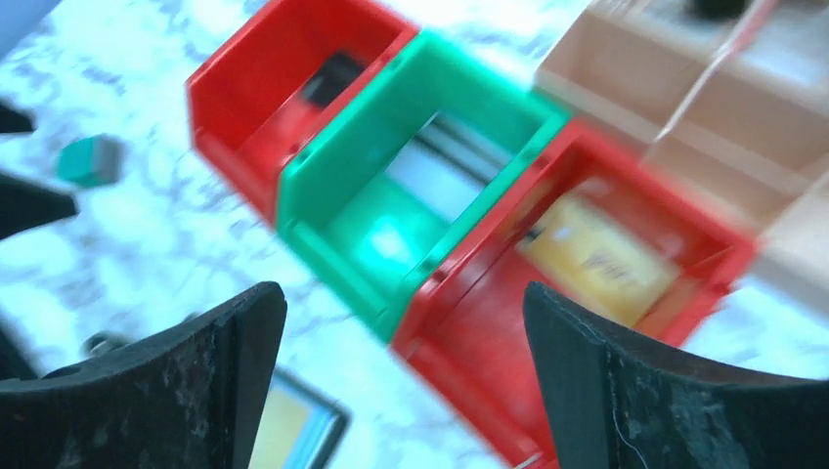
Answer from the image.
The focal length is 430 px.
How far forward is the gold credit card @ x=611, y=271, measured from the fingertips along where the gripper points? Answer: I'd say 8.5 cm.
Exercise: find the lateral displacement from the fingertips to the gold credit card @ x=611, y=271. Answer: 13.7 cm to the right, approximately.
